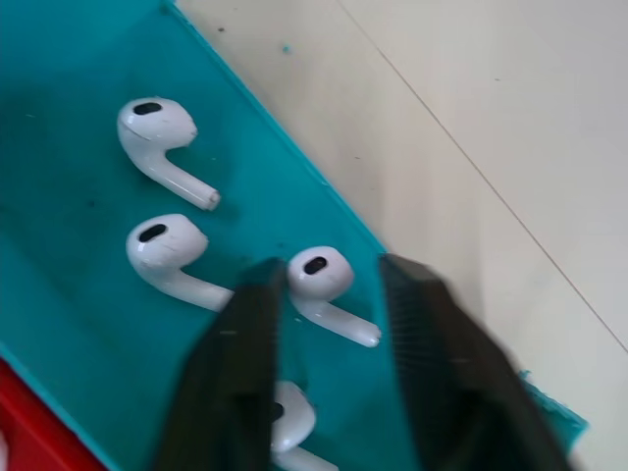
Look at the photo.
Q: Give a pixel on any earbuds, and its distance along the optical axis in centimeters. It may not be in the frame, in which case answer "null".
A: x=319, y=276, 9.9 cm
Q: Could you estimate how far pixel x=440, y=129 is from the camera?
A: 14.4 cm
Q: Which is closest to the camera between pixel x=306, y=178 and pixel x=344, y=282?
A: Pixel x=344, y=282
